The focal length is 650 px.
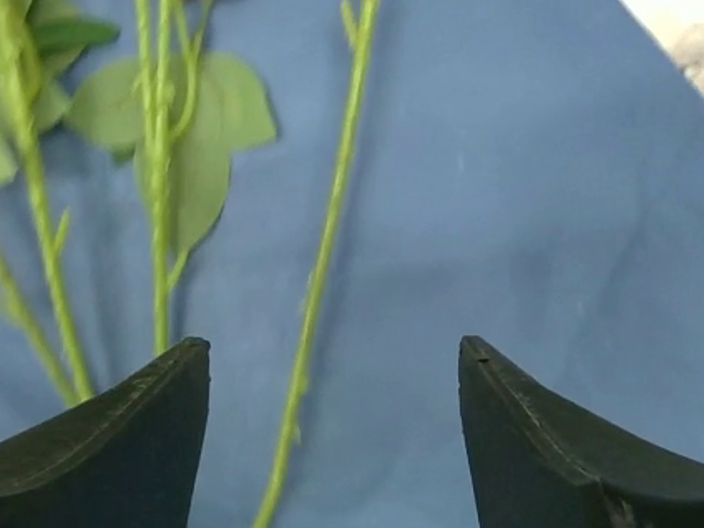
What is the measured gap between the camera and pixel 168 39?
0.216m

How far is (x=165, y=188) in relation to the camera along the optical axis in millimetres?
225

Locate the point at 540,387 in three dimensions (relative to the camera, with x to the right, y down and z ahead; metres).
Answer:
(0.031, 0.021, 0.108)

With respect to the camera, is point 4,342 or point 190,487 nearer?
point 190,487

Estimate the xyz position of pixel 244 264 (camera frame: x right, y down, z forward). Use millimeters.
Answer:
(-39, 0, 238)

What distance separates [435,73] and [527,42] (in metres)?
0.032

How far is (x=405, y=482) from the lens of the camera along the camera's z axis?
24.3cm

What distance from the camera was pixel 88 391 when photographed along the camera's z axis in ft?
0.784

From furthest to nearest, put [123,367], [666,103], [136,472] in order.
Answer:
1. [123,367]
2. [666,103]
3. [136,472]

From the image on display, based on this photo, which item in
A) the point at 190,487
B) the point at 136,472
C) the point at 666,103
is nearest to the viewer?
the point at 136,472

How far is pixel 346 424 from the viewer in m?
0.242

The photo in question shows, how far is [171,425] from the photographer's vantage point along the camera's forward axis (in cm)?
11.6

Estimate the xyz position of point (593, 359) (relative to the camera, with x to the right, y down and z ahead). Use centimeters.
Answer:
(8.6, 3.4, 23.2)

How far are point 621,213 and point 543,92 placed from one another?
5.0 centimetres

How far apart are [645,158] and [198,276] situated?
0.163m

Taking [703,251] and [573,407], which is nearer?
[573,407]

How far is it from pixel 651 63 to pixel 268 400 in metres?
0.179

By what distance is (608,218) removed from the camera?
225 mm

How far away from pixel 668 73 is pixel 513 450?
174mm

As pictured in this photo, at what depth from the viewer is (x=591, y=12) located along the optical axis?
0.217m

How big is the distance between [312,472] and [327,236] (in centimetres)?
9.2

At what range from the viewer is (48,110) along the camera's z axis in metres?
0.220
